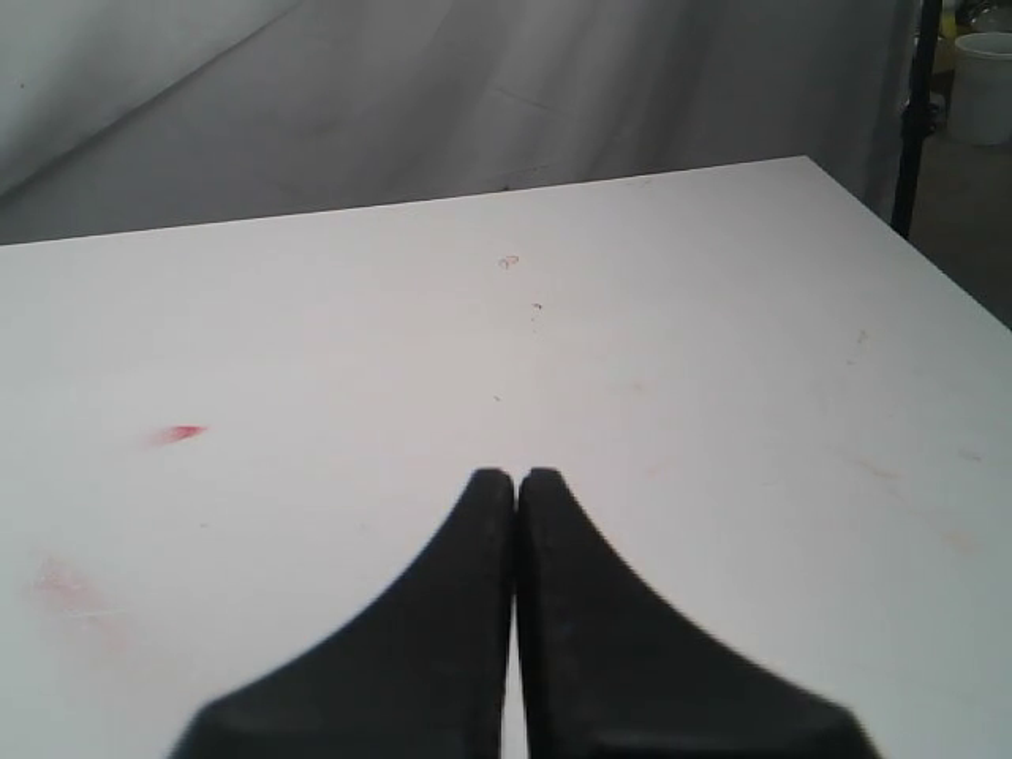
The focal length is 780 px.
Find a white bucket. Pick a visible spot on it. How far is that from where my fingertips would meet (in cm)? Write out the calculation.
Where the fingertips would meet: pixel (514, 568), depth ≈ 12.0 cm
White bucket: pixel (981, 65), depth ≈ 231.7 cm
Forward = object depth - fingertip depth = 231.7 - 12.0 = 219.7 cm
Right of the fingertips ≈ 140.4 cm
Down from the fingertips ≈ -87.1 cm
Distance = sqrt(forward^2 + right^2 + down^2) = sqrt(219.7^2 + 140.4^2 + (-87.1)^2) = 274.9 cm
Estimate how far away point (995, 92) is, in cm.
232.4
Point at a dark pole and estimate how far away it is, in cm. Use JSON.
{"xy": [916, 111], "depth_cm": 91.0}
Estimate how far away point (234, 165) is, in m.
0.912
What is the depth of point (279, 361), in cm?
48.8
